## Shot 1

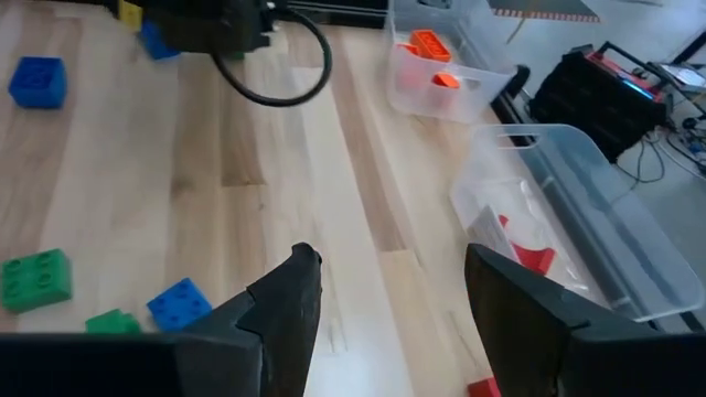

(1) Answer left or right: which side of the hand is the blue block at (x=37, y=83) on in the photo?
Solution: left
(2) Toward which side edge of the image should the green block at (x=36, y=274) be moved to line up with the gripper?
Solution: right
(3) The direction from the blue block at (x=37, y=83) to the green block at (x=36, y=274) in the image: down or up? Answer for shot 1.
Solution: down
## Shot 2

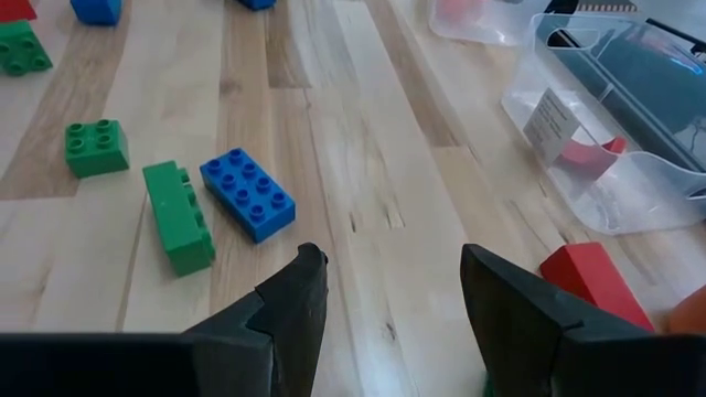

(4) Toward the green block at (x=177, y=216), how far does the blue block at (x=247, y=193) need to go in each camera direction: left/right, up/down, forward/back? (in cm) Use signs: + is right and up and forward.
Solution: -3.1, -1.4, -2.8
